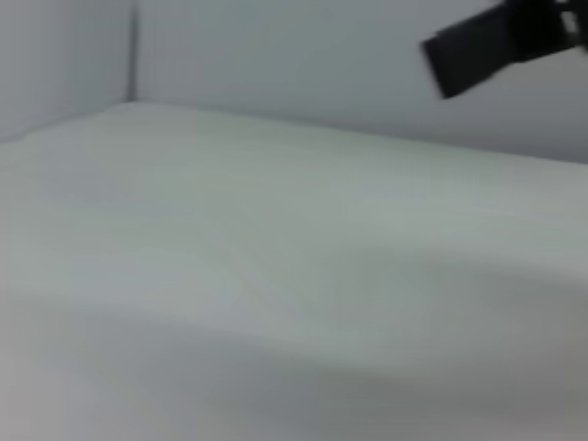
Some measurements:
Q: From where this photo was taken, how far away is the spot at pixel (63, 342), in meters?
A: ~0.452 meters
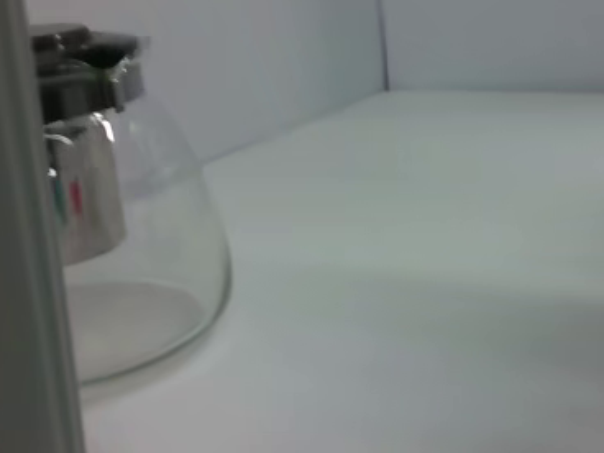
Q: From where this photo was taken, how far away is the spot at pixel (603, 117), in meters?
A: ~0.683 meters
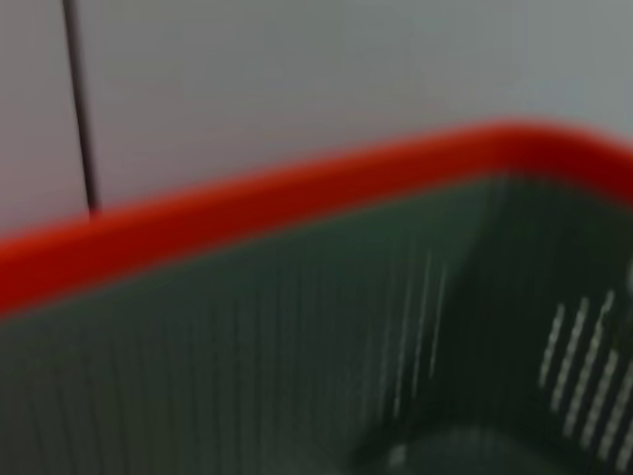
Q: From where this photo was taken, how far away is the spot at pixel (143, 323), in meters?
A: ~0.279 meters
